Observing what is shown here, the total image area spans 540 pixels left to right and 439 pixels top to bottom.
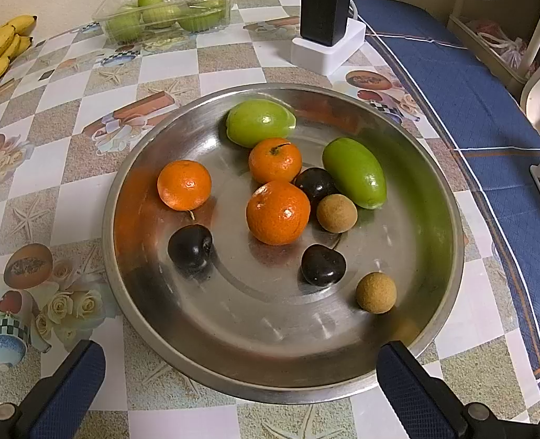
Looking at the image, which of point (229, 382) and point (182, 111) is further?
point (182, 111)

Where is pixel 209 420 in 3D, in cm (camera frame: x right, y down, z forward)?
(-3.2, 11.1, 15.1)

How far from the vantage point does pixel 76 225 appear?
21.5 centimetres

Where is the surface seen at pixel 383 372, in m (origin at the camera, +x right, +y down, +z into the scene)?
(0.040, 0.051, 0.097)

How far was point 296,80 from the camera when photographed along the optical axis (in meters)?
0.306

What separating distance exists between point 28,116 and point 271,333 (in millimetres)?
357

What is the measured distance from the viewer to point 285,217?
18.5 centimetres

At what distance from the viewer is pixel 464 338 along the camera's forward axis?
0.179m

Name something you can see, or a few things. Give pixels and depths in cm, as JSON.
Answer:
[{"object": "metal tray", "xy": [219, 352], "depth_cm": 16.7}, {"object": "black charger", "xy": [325, 13], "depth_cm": 26.3}]

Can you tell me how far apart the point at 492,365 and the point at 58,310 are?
306 mm

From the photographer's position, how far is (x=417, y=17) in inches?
17.48

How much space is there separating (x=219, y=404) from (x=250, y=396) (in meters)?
0.038

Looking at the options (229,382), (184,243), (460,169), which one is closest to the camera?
(229,382)

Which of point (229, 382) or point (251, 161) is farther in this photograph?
point (251, 161)

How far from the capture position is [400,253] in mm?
208

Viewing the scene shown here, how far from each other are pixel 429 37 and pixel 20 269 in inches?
23.01

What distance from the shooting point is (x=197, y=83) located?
299 millimetres

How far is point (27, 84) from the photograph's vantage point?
32.1 cm
